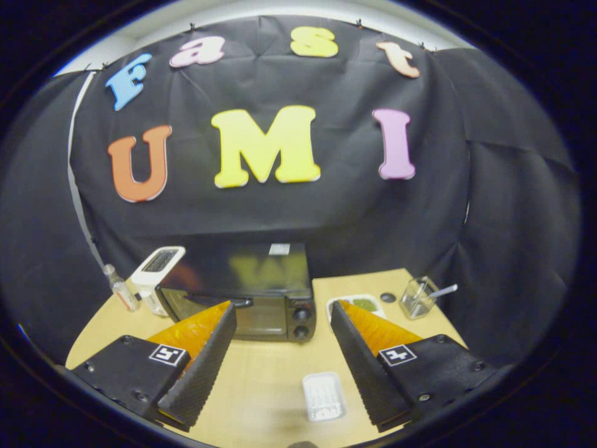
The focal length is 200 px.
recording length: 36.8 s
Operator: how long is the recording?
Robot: 36.8 s
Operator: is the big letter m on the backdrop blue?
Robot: no, the big m is yellow.
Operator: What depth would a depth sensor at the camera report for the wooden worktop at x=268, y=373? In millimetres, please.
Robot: 308 millimetres
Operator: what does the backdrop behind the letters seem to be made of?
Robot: it seems to be made of black fabric.
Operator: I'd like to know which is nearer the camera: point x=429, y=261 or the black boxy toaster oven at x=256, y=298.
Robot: the black boxy toaster oven at x=256, y=298
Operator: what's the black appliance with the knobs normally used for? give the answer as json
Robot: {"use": "heating, toasting or baking food"}
